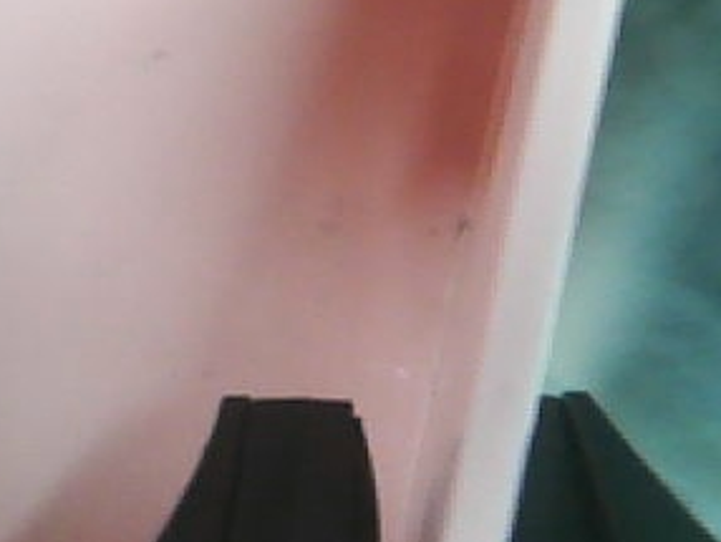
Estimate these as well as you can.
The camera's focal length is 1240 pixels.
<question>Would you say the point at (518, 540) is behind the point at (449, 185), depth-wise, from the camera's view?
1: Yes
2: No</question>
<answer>2: No</answer>
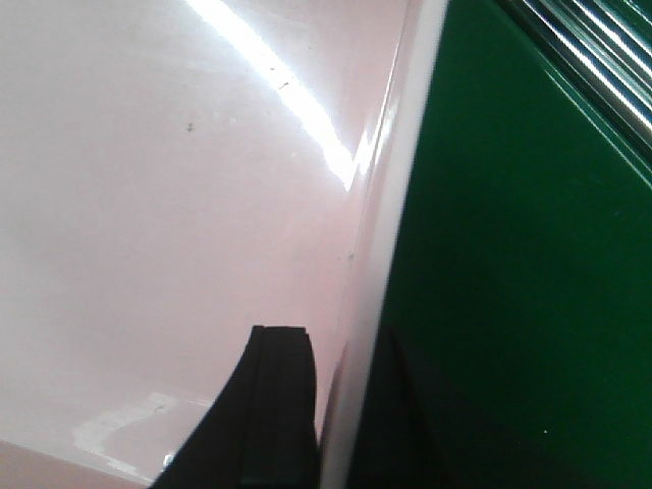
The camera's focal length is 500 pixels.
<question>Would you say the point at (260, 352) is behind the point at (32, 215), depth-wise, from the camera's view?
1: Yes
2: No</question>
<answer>2: No</answer>
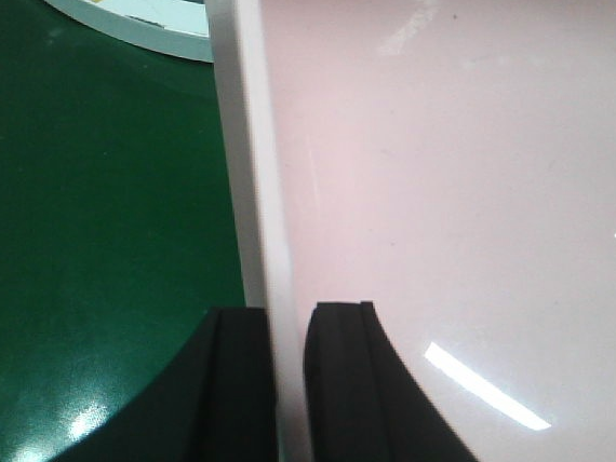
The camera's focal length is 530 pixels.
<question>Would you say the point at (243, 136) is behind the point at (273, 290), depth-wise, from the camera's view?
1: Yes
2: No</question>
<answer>1: Yes</answer>
